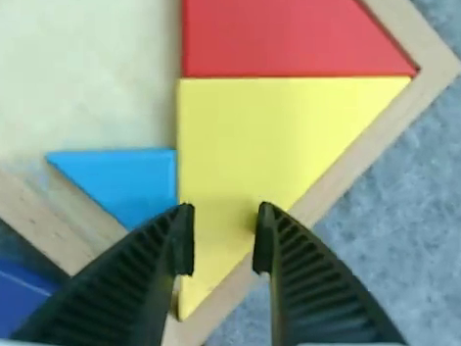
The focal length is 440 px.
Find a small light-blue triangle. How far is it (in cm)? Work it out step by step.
Pixel: (118, 178)
Edges: (111, 151), (113, 217)
Size in the image = sqrt((113 - 111)^2 + (217 - 151)^2) = 66 px
True size: about 1.9 cm
Depth = focal length * true size / size in the image = 440 * 1.9 / 66 = 12.7 cm
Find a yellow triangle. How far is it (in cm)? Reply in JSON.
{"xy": [260, 145], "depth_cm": 12.7}
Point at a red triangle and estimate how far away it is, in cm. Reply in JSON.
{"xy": [275, 8], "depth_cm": 12.4}
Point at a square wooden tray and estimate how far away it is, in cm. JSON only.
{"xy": [26, 57], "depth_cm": 12.1}
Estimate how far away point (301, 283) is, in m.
0.09
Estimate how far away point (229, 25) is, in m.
0.12
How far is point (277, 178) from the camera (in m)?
0.13
